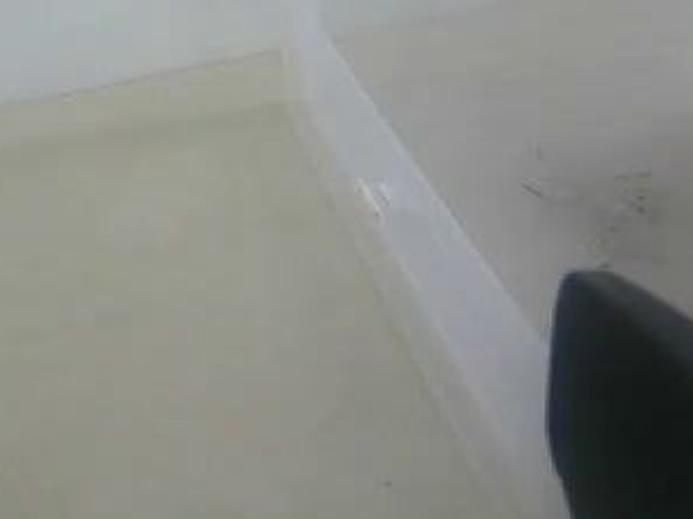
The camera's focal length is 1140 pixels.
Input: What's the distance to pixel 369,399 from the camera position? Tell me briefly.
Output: About 16.6 inches from the camera.
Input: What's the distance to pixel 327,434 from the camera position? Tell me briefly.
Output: About 16.1 inches from the camera.
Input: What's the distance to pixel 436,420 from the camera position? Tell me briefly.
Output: About 16.2 inches from the camera.
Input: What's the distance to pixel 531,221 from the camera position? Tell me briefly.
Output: About 20.0 inches from the camera.
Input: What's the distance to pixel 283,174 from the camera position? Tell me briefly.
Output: About 21.8 inches from the camera.
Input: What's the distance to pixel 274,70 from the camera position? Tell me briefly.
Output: About 25.6 inches from the camera.
